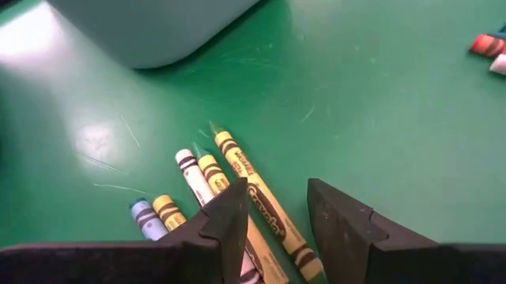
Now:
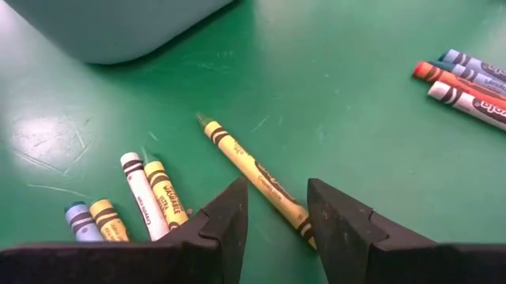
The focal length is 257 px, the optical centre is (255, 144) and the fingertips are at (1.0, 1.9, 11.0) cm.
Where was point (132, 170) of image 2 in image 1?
[188, 166]
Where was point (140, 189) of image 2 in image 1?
[197, 184]
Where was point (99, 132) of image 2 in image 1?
[151, 132]
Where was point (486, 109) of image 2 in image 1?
out of view
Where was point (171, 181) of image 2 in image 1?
[225, 174]
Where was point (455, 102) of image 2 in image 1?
out of view
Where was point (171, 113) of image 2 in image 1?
[217, 110]
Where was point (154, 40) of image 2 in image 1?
[194, 41]
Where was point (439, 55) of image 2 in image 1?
[500, 25]
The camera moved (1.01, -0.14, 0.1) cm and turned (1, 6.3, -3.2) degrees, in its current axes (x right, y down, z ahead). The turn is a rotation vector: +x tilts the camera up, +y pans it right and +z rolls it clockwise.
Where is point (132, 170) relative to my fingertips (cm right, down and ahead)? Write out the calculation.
In image 1: (188, 166)
Lens distortion: small
Without the rotation = (188, 166) rotated by (-1, -6.3, 3.2) degrees = (155, 167)
Parallax in x = 155 - 132 = 23 px
Pixels from centre = 155 - 255 = -100 px
Depth = (focal length * move right - pixels from centre * move ahead) / parallax = (257 * 1.01 - (-100) * 0.1) / 23 = (259.57 - (-10)) / 23 = 269.57 / 23 = 11.7 cm
Right of the camera = (x - centre x) * depth / focal length = (132 - 255) * 11.7 / 257 = -5.6 cm
Down from the camera = (y - centre y) * depth / focal length = (170 - 144) * 11.7 / 257 = 1.2 cm
Offset = (right, down, depth) - fingertips = (-5.6, 1.2, 11.7) - (1.0, 1.9, 11.0) = (-6.6, -0.7, 0.7) cm
Between the fingers? no
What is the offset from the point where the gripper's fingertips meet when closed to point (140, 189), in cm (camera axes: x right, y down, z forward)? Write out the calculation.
In image 1: (197, 184)
Lens distortion: small
Without the rotation = (197, 184) rotated by (-1, -6.3, 3.2) degrees = (164, 186)
Parallax in x = 164 - 140 = 24 px
Pixels from centre = 164 - 255 = -91 px
Depth = (focal length * move right - pixels from centre * move ahead) / parallax = (257 * 1.01 - (-91) * 0.1) / 24 = (259.57 - (-9.1)) / 24 = 268.67 / 24 = 11.2 cm
Right of the camera = (x - centre x) * depth / focal length = (140 - 255) * 11.2 / 257 = -5.0 cm
Down from the camera = (y - centre y) * depth / focal length = (189 - 144) * 11.2 / 257 = 2.0 cm
Offset = (right, down, depth) - fingertips = (-5.0, 2.0, 11.2) - (1.0, 1.9, 11.0) = (-6.0, 0.1, 0.2) cm
Between the fingers? no
